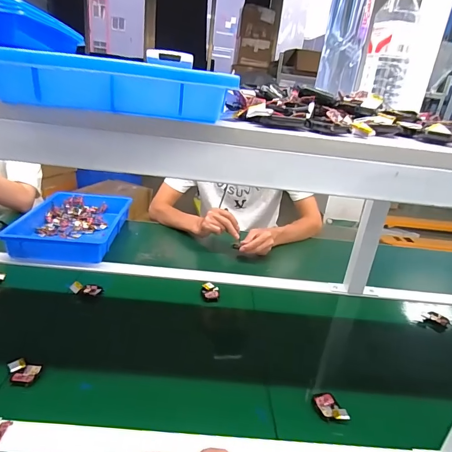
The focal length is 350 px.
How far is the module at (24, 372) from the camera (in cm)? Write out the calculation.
Edge pixels: (7, 368), (42, 368)
Physical size ≈ 5.5 cm
Size in the image = 42 - 7 = 35 px
Distance from the camera = focal length * physical size / size in the image = 350 * 5.5 / 35 = 55.0 cm
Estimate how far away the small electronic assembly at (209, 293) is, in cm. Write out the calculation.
Edge pixels: (210, 282), (210, 302)
Physical size ≈ 4.5 cm
Size in the image = 302 - 282 = 20 px
Distance from the camera = focal length * physical size / size in the image = 350 * 4.5 / 20 = 78.8 cm
